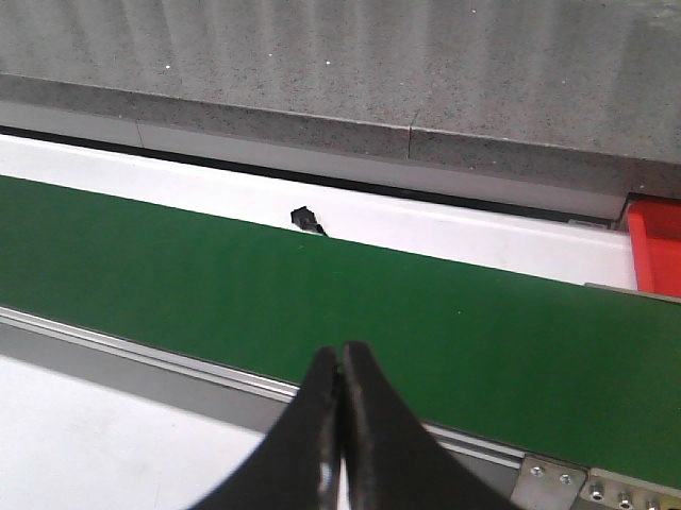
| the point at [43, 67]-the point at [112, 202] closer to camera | the point at [112, 202] |
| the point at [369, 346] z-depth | 355 millimeters |
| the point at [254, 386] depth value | 346 millimeters |
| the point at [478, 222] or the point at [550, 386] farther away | the point at [478, 222] |
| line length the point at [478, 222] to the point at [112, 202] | 373 millimeters |
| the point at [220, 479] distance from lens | 360 millimeters |
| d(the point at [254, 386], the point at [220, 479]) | 73 millimeters |
